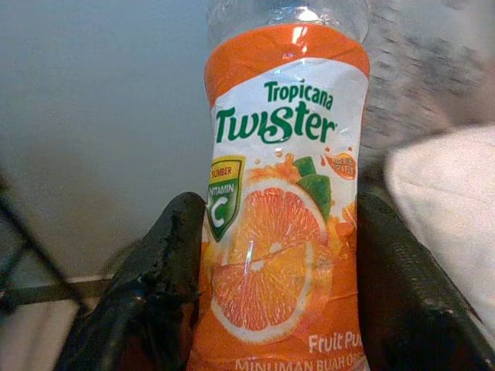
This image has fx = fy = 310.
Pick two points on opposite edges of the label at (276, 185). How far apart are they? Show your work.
Real size ≈ 3.9 cm
Edge pixels: (209, 185), (357, 185)
Apparent size = 357 - 209 = 148 px
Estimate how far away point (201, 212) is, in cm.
9.2
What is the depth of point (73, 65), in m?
0.624
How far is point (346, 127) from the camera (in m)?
0.084
